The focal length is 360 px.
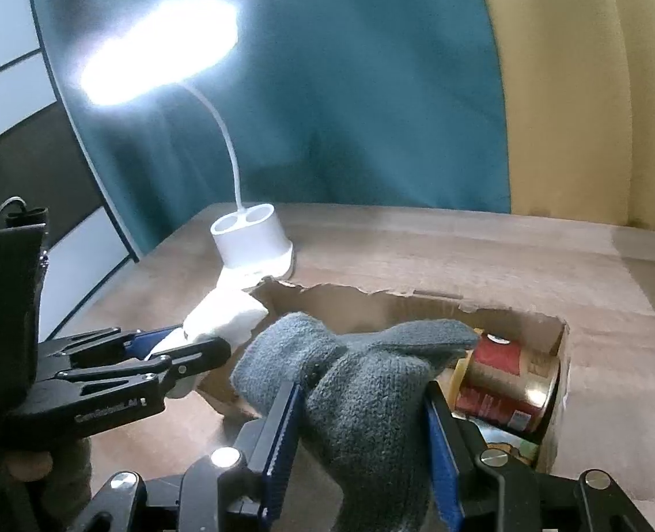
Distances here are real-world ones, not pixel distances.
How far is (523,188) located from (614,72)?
0.197m

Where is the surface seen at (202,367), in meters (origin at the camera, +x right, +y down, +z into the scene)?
(-0.075, 0.058, 0.194)

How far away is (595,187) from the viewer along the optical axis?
12.88 inches

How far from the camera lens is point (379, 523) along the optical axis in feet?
0.281

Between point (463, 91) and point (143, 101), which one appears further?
point (143, 101)

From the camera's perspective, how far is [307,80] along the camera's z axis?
44.0 centimetres

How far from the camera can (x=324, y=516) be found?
193 millimetres

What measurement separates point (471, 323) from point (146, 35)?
1.179 feet

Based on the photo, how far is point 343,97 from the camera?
0.433 metres

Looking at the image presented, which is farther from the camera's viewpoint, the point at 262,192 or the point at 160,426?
the point at 262,192

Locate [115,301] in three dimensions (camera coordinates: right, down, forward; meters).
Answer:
(-0.371, 0.053, 0.536)

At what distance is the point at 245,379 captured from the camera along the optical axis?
12.8 centimetres

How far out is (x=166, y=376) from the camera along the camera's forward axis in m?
0.163

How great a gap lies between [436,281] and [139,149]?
0.609 metres

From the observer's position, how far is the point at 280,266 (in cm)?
44.1

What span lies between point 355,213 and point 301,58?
0.806 feet

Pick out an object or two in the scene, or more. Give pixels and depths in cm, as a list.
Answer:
- grey knitted glove (358, 381): 10.4 cm
